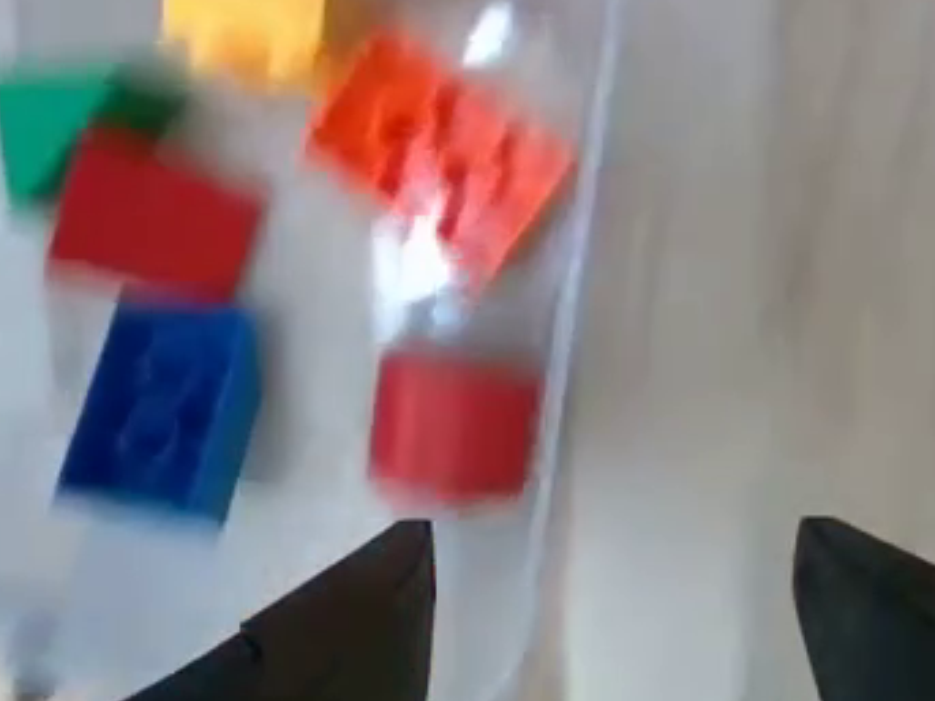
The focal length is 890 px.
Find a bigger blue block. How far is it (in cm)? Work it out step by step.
Pixel: (170, 410)
Edges: (143, 503), (192, 308)
Size in pixels = √((192 - 143)² + (503 - 308)²) = 201 px
Physical size ≈ 4.5 cm
Depth = focal length × physical size / size in pixels = 890 × 4.5 / 201 = 19.9 cm
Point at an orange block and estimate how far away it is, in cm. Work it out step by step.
Pixel: (423, 137)
Edges: (340, 90), (532, 224)
Size in pixels = √((532 - 340)² + (224 - 90)²) = 234 px
Physical size ≈ 4.8 cm
Depth = focal length × physical size / size in pixels = 890 × 4.8 / 234 = 18.3 cm
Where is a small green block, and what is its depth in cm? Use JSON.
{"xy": [53, 99], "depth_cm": 18.1}
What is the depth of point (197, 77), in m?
0.203
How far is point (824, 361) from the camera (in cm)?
20.4
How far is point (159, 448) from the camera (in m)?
0.197
